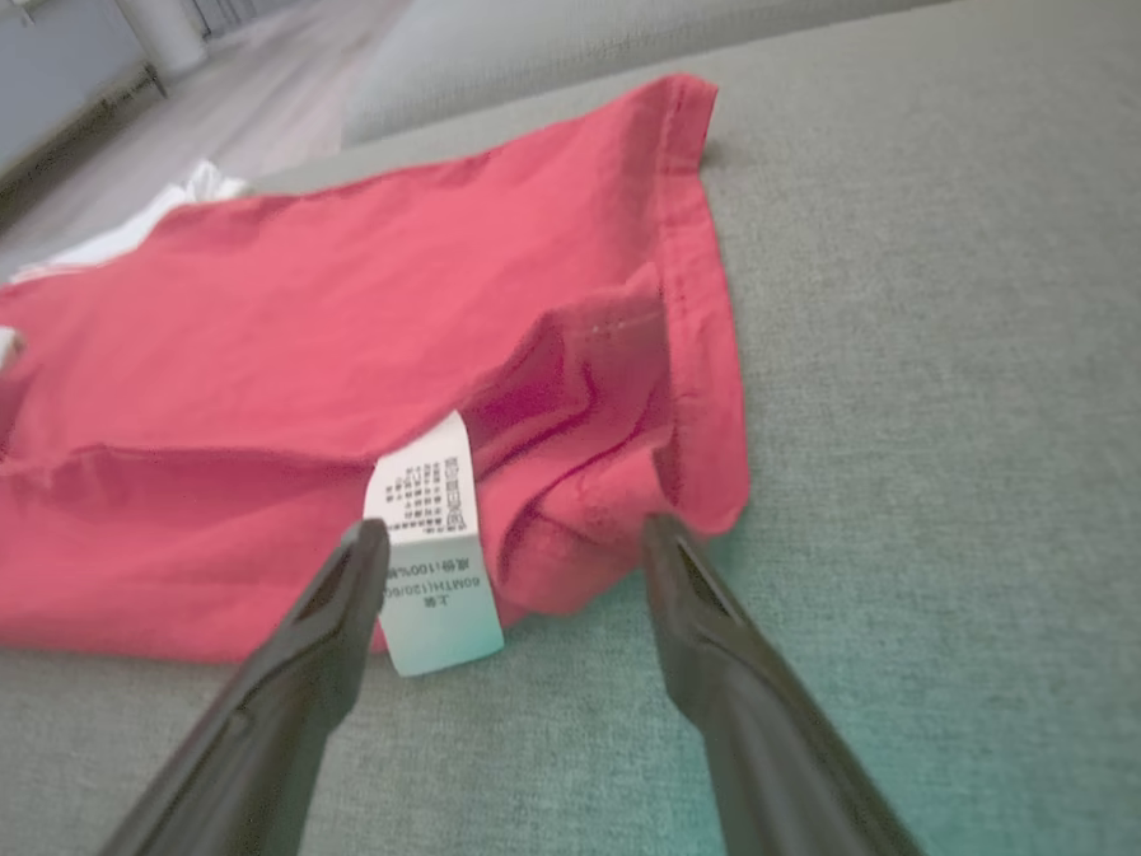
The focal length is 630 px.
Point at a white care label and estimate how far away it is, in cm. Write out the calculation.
Pixel: (438, 614)
Edge pixels: (409, 444), (447, 666)
Span in pixels = √((447 − 409)² + (666 − 444)²) = 225 px
Physical span ≈ 5.2 cm
Depth = focal length × physical span / span in pixels = 630 × 5.2 / 225 = 14.6 cm
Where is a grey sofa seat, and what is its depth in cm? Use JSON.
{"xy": [500, 38], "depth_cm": 54.0}
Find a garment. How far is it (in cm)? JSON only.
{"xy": [489, 284], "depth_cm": 20.7}
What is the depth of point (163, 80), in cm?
285.4
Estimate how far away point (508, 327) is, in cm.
19.3
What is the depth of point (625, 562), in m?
0.131
